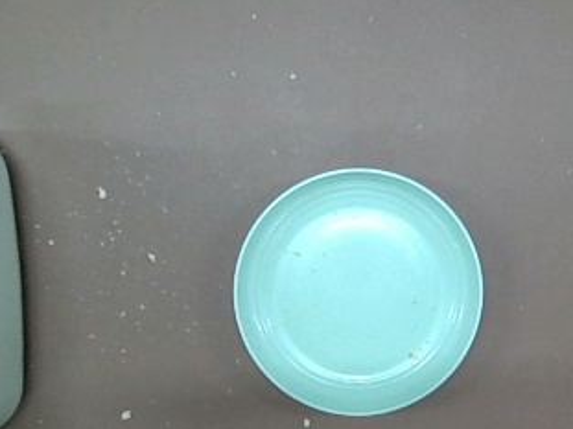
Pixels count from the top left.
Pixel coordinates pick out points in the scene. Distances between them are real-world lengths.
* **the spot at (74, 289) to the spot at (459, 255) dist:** 31.6 centimetres
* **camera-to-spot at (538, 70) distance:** 57.5 centimetres
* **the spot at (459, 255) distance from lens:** 56.0 centimetres
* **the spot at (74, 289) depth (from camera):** 60.2 centimetres
